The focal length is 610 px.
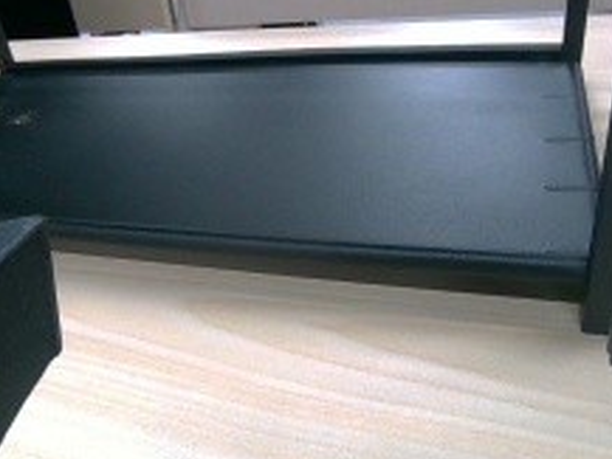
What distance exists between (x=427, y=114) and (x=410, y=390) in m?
0.145

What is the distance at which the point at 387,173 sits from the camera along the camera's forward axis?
225 millimetres

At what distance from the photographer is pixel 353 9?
1416mm

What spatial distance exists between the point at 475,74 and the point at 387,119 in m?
0.064

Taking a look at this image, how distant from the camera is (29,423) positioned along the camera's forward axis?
15.4 centimetres

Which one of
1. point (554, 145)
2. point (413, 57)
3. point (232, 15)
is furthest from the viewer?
point (232, 15)

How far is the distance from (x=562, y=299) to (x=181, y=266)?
0.390ft

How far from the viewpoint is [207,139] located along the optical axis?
268 millimetres

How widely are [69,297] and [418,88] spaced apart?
18.3cm

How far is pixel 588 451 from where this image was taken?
0.425 feet

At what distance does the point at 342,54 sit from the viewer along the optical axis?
33.2 centimetres

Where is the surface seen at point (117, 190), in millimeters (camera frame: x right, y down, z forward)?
(-75, -16, 239)

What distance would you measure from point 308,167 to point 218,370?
0.316 feet

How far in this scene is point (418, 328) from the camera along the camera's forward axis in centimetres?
17.1

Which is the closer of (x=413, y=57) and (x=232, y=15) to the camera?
(x=413, y=57)

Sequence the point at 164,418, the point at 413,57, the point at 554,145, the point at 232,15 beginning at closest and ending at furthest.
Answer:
1. the point at 164,418
2. the point at 554,145
3. the point at 413,57
4. the point at 232,15

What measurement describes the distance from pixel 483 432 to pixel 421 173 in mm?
106

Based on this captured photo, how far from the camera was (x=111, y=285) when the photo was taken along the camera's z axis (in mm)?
202

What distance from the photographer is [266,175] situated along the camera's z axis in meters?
0.233

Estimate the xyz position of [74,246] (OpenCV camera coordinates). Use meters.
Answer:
(-0.084, 0.006, 0.218)

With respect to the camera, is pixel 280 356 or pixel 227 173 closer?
pixel 280 356

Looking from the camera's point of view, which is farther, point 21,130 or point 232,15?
point 232,15

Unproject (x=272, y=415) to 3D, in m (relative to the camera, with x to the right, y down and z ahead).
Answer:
(-0.008, 0.045, 0.149)
